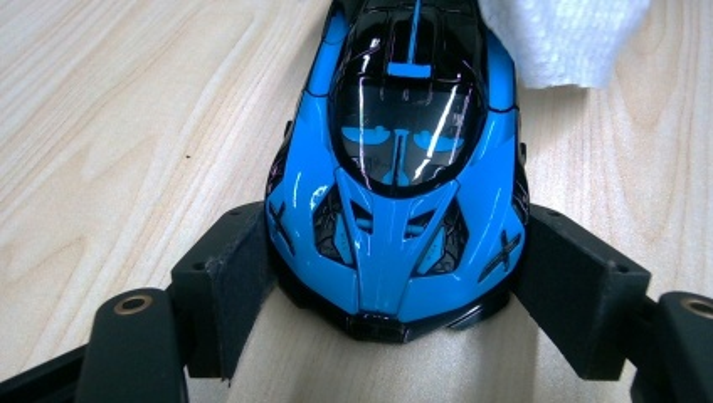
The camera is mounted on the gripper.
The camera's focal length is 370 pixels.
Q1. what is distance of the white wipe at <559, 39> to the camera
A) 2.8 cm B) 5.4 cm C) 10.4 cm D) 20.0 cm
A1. C

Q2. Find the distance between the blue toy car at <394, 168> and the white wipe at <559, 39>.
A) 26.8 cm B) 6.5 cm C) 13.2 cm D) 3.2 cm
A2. B

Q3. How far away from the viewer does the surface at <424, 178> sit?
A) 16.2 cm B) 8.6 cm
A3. B

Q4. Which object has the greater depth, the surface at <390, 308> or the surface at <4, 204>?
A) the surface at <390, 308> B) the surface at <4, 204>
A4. B

